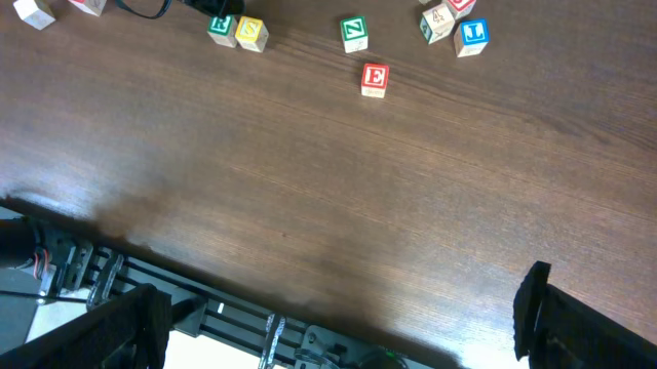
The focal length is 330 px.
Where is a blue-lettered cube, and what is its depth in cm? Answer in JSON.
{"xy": [470, 37], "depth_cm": 40.5}
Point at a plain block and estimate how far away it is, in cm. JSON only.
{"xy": [436, 24], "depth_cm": 41.2}
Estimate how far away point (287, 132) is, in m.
0.448
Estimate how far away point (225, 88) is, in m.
0.465
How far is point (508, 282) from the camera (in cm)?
39.9
